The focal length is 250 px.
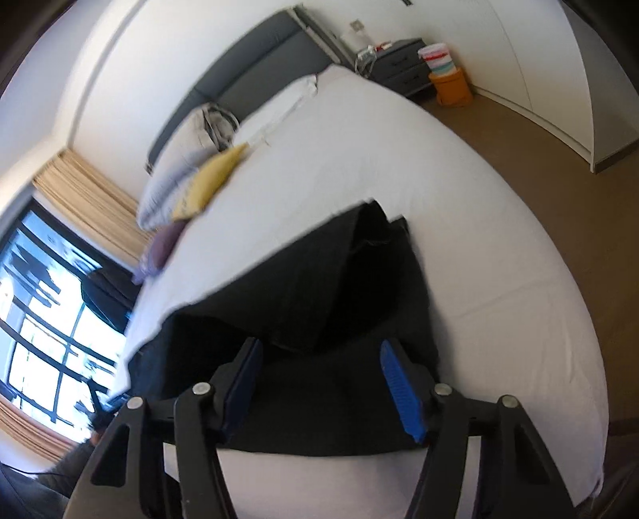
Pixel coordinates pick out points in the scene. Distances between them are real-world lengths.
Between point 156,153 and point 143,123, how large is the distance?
0.344 metres

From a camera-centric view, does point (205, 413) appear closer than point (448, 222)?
Yes

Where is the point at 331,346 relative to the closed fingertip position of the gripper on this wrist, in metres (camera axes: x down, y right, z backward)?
(0.004, 0.005, -0.013)

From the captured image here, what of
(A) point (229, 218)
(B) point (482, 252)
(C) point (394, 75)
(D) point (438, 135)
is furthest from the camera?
(C) point (394, 75)

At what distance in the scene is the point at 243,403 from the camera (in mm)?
78

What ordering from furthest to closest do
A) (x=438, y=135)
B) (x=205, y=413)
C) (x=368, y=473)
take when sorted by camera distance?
1. (x=438, y=135)
2. (x=368, y=473)
3. (x=205, y=413)

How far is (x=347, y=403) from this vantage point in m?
0.122

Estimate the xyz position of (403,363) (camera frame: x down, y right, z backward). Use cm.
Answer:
(3.3, 3.1, -8.7)

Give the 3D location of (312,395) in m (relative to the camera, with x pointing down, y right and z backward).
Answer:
(0.069, -0.005, -0.134)

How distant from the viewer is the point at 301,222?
0.275m

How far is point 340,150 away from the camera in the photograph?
32.8 cm

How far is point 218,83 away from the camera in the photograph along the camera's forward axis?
4.059 ft

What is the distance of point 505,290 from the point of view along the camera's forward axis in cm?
9.9

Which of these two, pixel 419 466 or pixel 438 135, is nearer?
pixel 419 466

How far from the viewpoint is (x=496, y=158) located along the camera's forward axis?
2.154ft

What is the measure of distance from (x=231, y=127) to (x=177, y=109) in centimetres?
62.1

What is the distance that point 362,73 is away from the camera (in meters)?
1.060

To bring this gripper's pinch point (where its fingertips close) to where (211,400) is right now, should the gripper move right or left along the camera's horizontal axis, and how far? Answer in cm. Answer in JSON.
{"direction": "left", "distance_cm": 3.7}

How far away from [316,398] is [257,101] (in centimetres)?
180.4

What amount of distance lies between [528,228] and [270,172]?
0.515m

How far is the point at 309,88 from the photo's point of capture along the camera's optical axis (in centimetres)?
100.6

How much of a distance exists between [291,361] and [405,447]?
3.45 inches

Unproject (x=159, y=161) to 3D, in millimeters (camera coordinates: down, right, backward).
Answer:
(-796, -1103, -1274)

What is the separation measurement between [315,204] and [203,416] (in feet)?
0.829

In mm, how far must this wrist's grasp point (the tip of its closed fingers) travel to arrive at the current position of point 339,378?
22

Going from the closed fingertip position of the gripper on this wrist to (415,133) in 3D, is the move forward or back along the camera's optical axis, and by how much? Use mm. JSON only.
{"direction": "forward", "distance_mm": 98}

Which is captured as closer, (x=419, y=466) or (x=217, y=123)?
(x=419, y=466)
